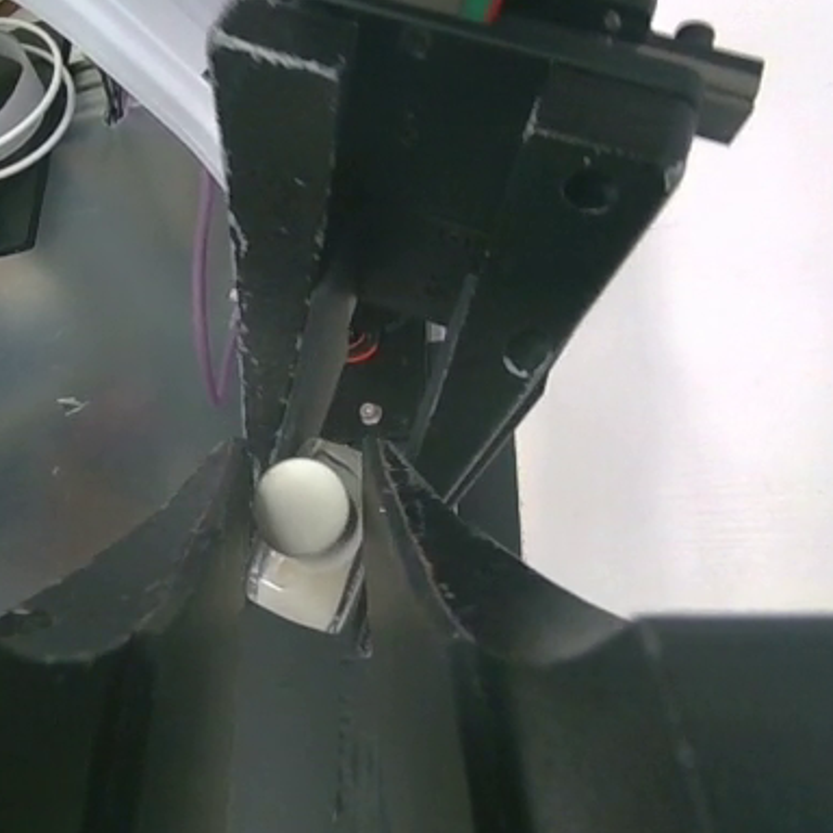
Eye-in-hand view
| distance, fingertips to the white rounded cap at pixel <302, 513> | 1.1 cm |
